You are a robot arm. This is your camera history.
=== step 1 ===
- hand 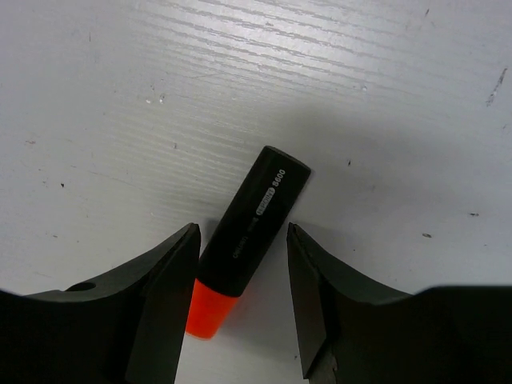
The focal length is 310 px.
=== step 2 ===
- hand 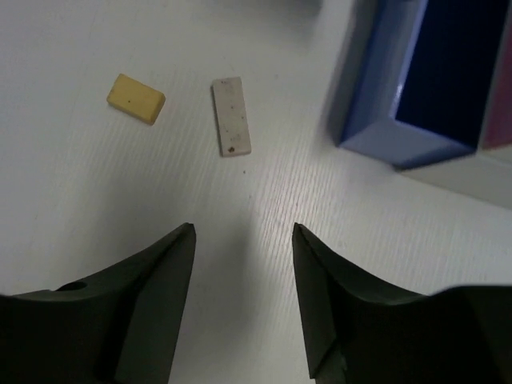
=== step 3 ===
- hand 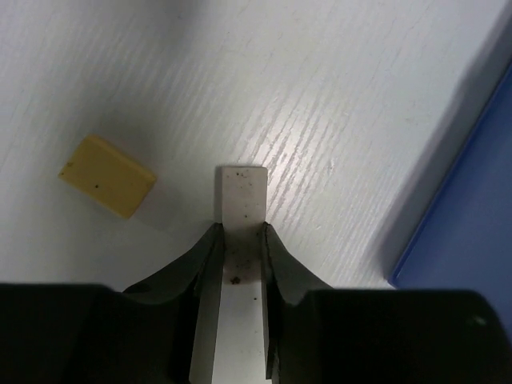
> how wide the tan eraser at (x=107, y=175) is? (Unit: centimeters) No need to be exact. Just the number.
2
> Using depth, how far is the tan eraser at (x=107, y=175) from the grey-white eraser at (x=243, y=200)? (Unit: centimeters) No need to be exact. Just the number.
6
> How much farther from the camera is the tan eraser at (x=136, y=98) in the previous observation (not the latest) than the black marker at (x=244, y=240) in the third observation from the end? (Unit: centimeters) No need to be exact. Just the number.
7
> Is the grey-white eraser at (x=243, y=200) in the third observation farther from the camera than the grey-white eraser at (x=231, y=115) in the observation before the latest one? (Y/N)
N
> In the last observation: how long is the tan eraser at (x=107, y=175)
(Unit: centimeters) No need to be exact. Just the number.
3
